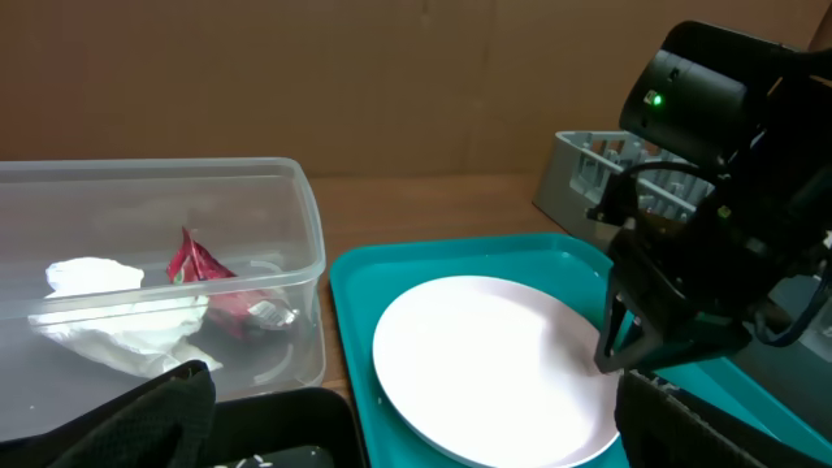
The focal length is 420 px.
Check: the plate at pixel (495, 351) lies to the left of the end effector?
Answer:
No.
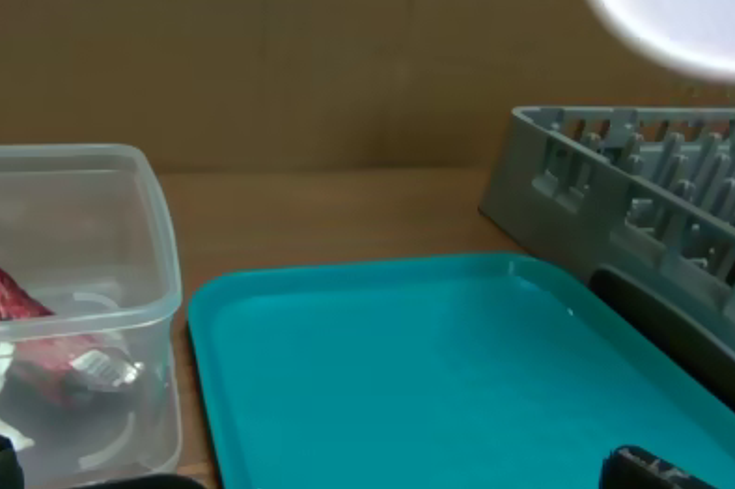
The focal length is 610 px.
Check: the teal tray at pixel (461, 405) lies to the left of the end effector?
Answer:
No.
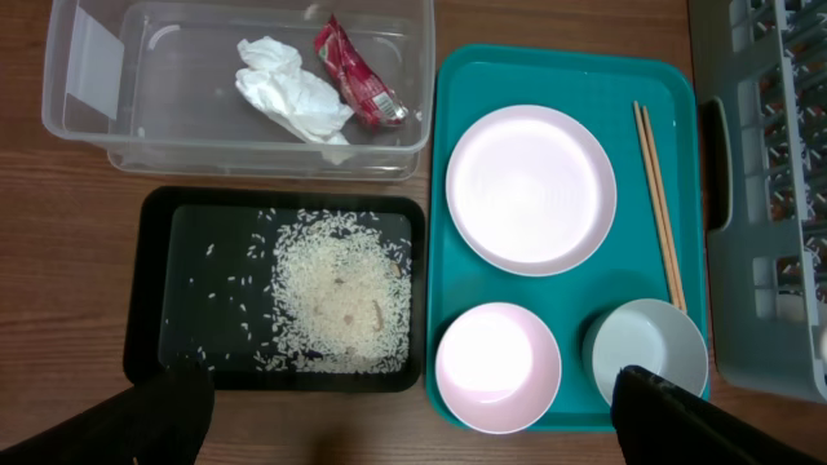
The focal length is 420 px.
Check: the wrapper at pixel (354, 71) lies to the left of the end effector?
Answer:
Yes.
